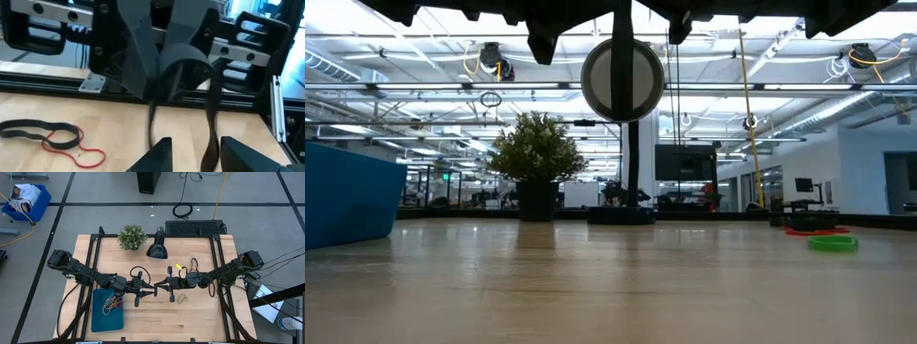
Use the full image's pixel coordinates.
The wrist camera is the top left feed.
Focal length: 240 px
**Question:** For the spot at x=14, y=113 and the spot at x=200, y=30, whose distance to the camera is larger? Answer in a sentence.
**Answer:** The spot at x=14, y=113 lies farther out.

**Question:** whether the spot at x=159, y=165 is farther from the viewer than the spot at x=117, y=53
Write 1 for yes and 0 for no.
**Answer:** 0

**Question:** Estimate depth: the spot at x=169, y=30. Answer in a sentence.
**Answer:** The depth is 13.6cm.

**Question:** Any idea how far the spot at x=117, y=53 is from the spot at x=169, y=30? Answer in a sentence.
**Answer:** It's about 3.7cm.

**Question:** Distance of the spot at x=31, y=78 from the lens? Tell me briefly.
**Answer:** 61.6cm.

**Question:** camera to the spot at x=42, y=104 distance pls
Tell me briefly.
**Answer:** Approximately 54.3cm.

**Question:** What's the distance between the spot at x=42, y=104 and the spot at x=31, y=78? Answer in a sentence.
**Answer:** I'd say 10.9cm.

